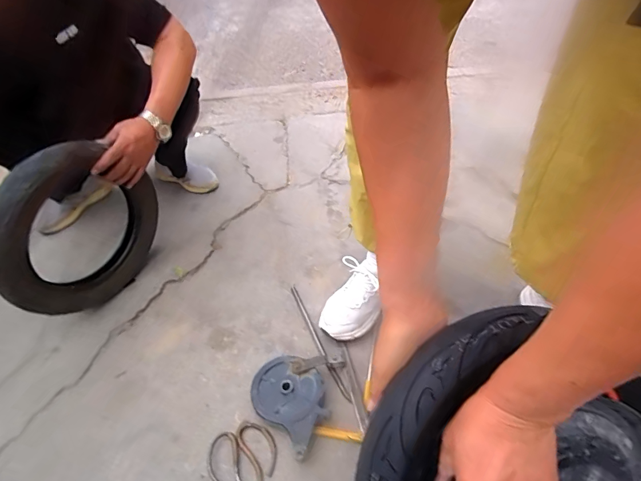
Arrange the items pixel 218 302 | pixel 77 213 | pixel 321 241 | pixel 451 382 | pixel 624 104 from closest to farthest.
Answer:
pixel 451 382 < pixel 624 104 < pixel 218 302 < pixel 321 241 < pixel 77 213

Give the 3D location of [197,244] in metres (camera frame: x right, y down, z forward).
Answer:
(-0.333, 0.009, 1.016)

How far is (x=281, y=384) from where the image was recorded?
67.7 centimetres

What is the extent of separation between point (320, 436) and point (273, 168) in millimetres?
877

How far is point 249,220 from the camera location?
1.075 metres

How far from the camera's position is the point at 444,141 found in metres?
0.360

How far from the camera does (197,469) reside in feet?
1.976

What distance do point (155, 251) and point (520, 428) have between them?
2.985 feet

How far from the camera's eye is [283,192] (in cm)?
116.4

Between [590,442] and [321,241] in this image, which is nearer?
[590,442]

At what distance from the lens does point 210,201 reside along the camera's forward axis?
3.833 ft

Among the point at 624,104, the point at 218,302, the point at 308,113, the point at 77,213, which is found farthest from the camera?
the point at 308,113

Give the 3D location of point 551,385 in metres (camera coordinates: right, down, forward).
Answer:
(0.164, 0.103, 0.279)

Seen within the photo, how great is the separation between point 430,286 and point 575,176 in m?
0.276

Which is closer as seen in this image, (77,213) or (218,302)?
(218,302)

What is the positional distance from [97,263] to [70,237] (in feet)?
0.376

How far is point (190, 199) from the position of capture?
1.175 meters

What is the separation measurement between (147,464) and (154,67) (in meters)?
0.794

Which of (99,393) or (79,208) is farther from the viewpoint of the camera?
(79,208)

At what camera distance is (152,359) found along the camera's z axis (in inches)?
29.78

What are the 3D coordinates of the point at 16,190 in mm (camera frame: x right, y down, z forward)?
(-512, -84, 620)

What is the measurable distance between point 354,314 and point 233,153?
860mm

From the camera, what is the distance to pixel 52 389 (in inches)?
28.43
